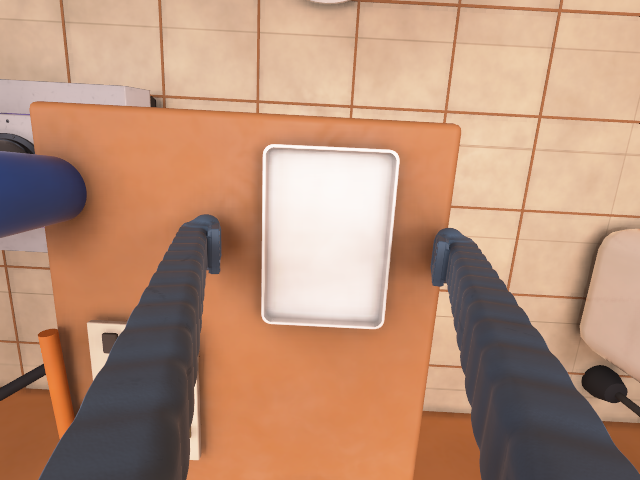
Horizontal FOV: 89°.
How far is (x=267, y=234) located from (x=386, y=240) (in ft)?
0.372

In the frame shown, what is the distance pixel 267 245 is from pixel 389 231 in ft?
0.380

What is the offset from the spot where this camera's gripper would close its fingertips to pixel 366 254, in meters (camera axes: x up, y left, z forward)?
(-0.008, -0.039, 0.015)

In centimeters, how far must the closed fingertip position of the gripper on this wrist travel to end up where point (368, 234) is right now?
4.3

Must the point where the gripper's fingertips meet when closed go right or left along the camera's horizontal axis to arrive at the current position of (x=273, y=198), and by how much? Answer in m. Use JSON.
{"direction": "left", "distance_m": 0.050}

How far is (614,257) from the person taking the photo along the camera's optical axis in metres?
1.016

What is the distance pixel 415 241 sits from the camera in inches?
12.52

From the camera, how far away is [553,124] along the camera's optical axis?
1.046 meters

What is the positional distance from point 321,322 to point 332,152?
0.163 meters

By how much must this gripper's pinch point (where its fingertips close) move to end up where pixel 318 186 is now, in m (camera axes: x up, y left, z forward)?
(0.056, 0.008, 0.002)

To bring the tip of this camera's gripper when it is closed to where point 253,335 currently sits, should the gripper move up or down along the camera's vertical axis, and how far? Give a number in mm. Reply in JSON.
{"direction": "down", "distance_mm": 94}

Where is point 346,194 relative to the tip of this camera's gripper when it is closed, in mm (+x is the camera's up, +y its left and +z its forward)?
(48, -19, 3)

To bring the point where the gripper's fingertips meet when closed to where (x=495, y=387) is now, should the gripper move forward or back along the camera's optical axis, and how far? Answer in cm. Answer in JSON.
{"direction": "back", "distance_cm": 21.1}

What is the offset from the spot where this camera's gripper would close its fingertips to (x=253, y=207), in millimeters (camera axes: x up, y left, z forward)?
(37, 70, 10)

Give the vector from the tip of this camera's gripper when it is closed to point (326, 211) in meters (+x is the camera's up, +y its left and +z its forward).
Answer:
(0.033, 0.000, 0.007)

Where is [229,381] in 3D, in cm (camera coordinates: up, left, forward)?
(-15.3, 9.8, 35.4)

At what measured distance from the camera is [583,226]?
1.114m

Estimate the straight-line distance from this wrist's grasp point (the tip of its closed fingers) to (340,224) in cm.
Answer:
2.6

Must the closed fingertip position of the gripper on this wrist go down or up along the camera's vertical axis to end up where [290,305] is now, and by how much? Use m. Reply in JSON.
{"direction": "down", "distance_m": 0.061}

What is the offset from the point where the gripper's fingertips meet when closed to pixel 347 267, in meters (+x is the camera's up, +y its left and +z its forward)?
(-0.021, -0.021, 0.019)
